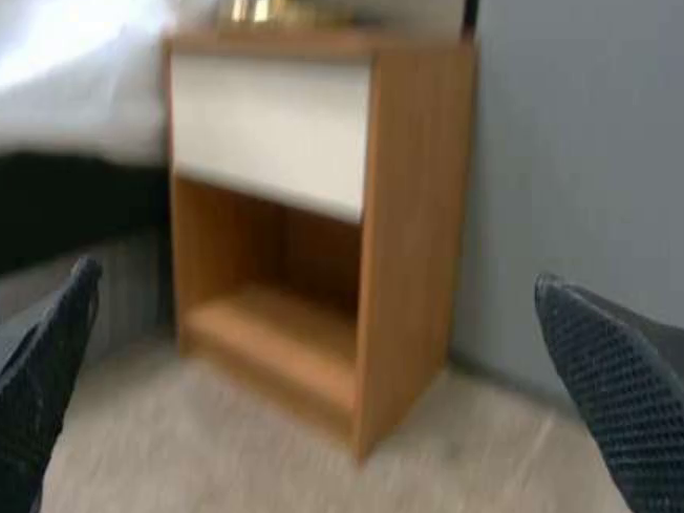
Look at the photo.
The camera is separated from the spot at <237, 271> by 101.2 centimetres.
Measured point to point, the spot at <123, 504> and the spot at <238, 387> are 26.6 centimetres apart.
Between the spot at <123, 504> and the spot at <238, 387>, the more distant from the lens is the spot at <238, 387>.
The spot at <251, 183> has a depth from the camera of 74.0 centimetres.
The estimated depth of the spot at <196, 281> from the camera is 92.5 centimetres.
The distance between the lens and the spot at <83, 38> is 69.8 centimetres.
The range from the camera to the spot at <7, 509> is 7.8 centimetres.
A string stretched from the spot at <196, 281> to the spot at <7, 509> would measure 87.4 centimetres.
